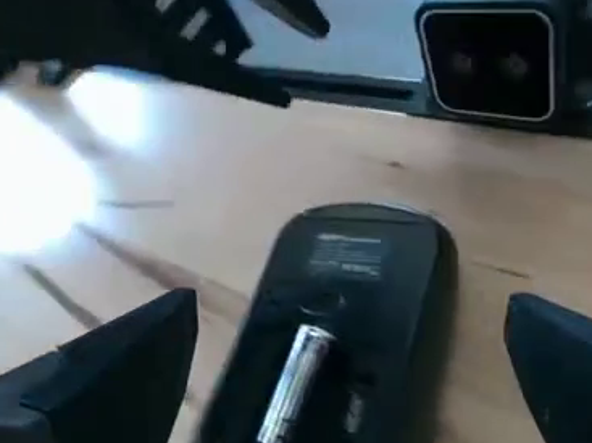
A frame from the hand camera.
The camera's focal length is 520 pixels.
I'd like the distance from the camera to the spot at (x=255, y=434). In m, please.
0.134 m
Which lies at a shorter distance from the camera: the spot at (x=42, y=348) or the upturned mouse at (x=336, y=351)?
the upturned mouse at (x=336, y=351)
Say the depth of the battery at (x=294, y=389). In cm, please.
13.4 cm
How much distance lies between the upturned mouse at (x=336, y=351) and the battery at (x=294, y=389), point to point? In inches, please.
0.6 in
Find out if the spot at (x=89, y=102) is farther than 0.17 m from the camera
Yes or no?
yes
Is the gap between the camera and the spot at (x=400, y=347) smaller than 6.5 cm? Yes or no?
no
